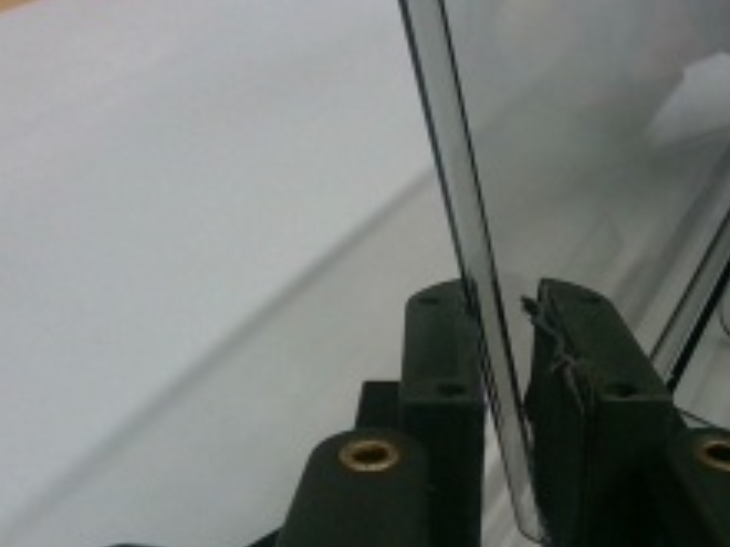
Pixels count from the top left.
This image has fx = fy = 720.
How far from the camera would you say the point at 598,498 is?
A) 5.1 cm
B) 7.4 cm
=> B) 7.4 cm
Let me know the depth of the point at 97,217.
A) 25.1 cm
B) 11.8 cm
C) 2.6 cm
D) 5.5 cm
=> A) 25.1 cm
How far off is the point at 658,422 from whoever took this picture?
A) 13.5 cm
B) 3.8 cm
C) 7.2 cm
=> C) 7.2 cm
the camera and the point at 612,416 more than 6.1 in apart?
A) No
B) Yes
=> A) No
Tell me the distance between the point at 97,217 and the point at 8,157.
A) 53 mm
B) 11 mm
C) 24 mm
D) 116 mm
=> A) 53 mm
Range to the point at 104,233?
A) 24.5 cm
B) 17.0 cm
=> A) 24.5 cm
